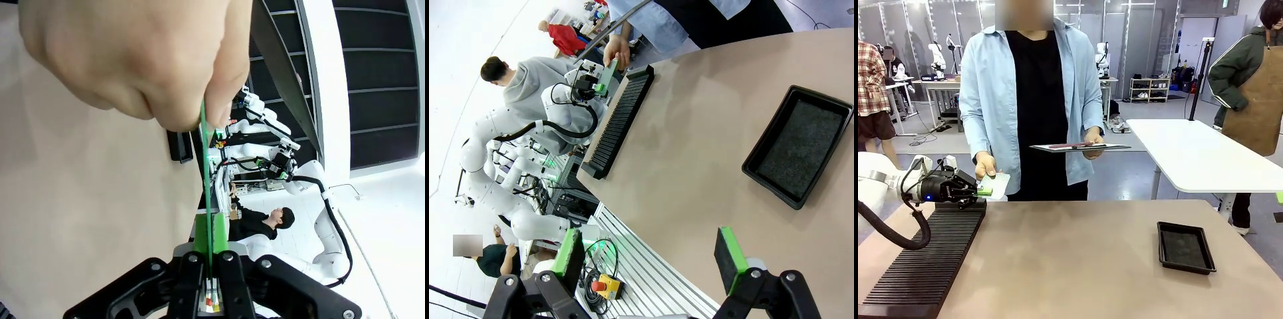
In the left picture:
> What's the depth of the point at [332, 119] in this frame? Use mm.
Roughly 4193 mm.
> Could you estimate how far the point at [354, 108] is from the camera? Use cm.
Maybe 402.6 cm.
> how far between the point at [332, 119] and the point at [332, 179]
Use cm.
It's about 131.3 cm.
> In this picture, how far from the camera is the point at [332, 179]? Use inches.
184.3 in, roughly.
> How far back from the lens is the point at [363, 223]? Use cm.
Maybe 325.7 cm.
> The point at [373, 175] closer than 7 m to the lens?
yes
